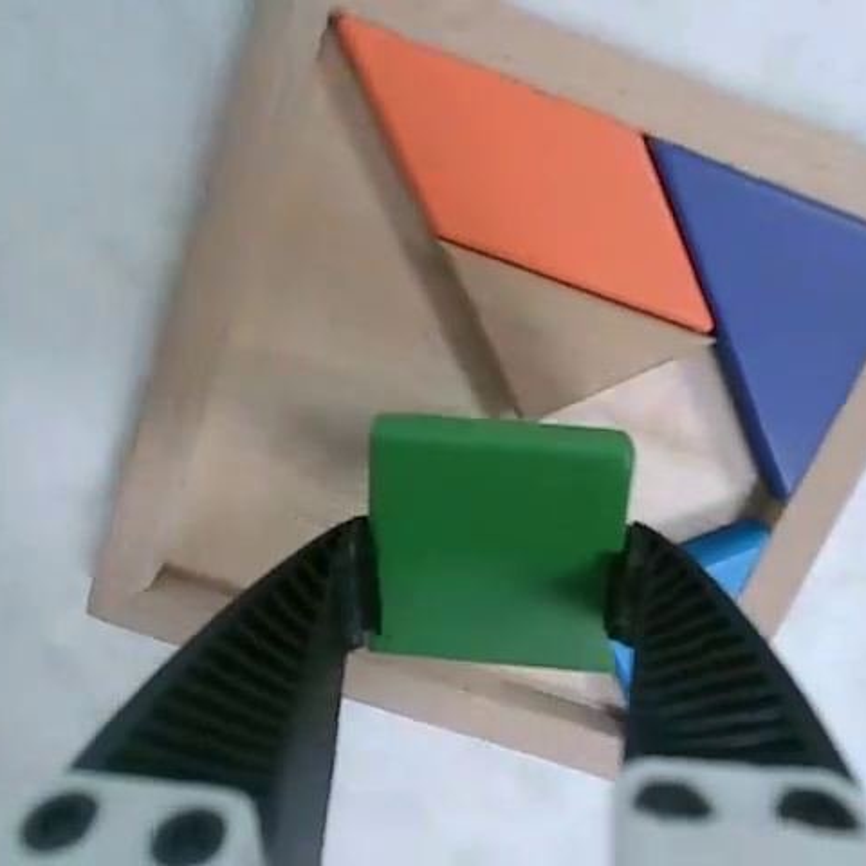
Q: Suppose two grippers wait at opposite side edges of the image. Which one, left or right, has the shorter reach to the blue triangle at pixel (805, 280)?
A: right
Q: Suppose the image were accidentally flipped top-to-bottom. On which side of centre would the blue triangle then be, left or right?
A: right
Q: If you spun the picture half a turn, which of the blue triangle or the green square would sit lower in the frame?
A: the blue triangle
